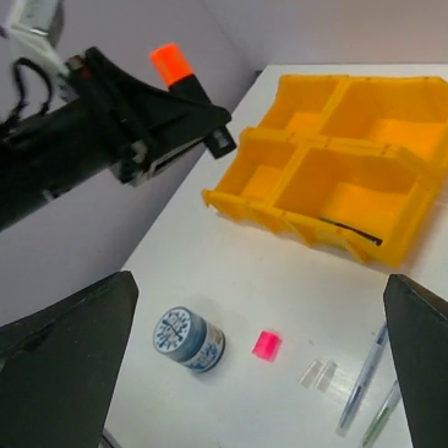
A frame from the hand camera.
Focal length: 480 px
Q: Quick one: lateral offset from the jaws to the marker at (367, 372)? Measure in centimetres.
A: right 10.2
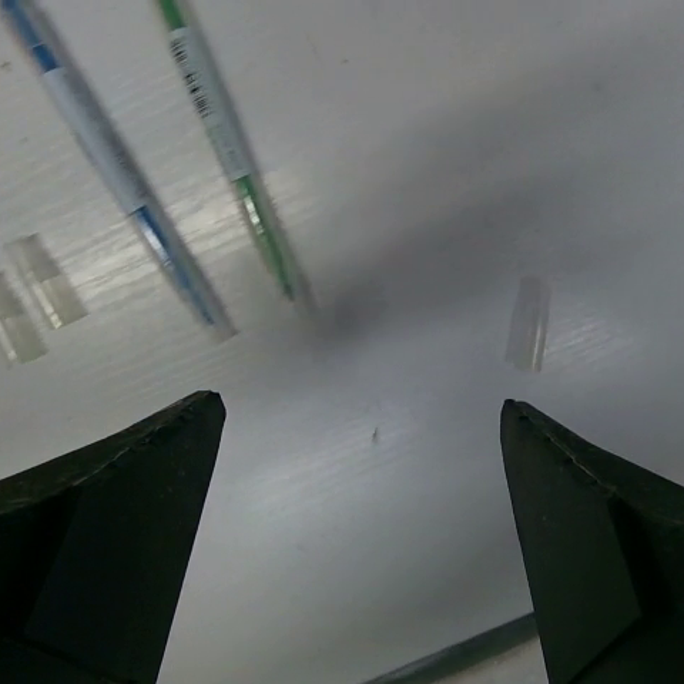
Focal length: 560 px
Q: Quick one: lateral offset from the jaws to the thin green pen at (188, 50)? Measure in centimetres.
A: left 5.7
